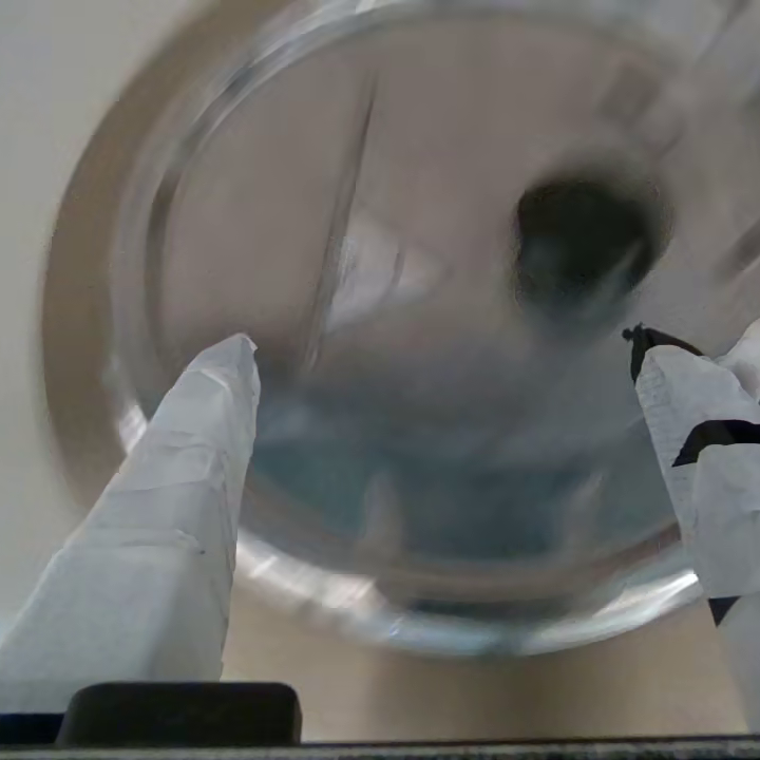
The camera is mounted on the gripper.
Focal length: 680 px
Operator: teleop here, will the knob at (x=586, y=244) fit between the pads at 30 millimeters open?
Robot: No.
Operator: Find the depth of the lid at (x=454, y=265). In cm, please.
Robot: 23 centimeters.
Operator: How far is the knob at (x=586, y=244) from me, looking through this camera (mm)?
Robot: 225 millimeters.
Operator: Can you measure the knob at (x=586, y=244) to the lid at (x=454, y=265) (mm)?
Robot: 44 millimeters.
